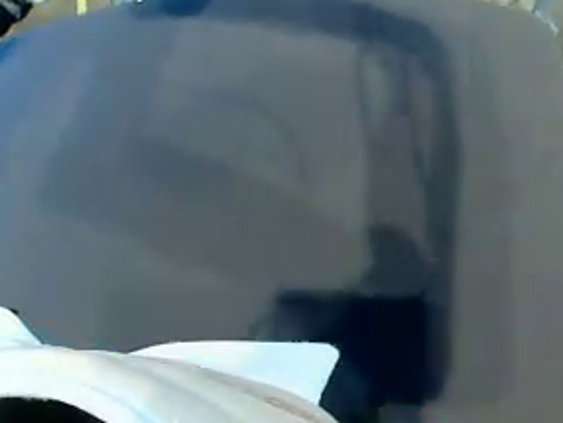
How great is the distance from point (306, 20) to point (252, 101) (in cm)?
16.4

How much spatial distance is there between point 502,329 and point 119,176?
1.617 feet

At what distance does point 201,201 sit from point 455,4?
19.32 inches

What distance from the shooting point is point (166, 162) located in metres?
0.506

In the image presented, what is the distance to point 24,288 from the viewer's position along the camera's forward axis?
18.56 inches

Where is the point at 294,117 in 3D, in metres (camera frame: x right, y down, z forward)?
(0.012, -0.118, 0.510)

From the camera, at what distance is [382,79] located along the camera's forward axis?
1.712ft

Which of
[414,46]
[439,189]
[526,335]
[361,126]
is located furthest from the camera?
[414,46]

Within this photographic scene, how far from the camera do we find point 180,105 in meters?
0.536

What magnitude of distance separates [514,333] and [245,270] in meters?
0.303

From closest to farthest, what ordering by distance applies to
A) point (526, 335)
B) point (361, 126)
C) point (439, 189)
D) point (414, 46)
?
1. point (526, 335)
2. point (439, 189)
3. point (361, 126)
4. point (414, 46)

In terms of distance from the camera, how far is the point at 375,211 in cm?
45.3

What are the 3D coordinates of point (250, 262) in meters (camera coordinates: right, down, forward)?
(-0.033, 0.054, 0.445)

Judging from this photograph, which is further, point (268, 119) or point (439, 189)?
point (268, 119)

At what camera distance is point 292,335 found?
0.410m

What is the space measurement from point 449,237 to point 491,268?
0.193 ft

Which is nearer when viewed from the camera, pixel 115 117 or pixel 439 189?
pixel 439 189

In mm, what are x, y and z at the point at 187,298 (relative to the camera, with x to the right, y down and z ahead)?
(-103, 89, 438)

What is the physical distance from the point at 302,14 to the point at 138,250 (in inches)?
15.77

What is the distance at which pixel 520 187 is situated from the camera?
1.475ft

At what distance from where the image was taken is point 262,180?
0.482m

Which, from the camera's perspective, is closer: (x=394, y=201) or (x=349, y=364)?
(x=349, y=364)

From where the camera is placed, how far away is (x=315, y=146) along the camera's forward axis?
0.492 m
